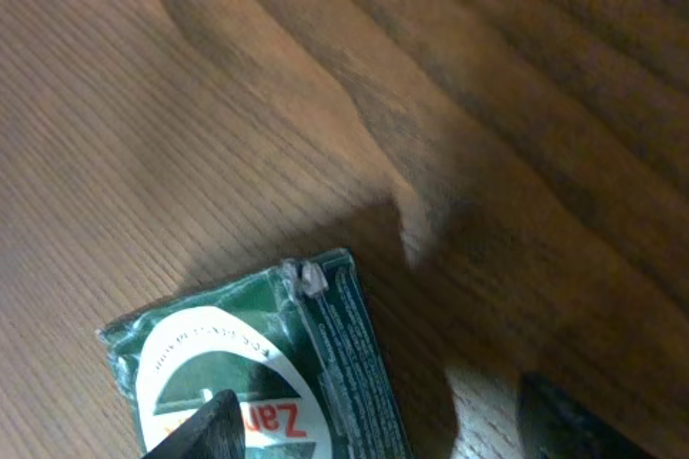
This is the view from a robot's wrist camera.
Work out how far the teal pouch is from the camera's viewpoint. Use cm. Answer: 9.1
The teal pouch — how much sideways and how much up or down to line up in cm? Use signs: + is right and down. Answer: [-2.1, -1.8]
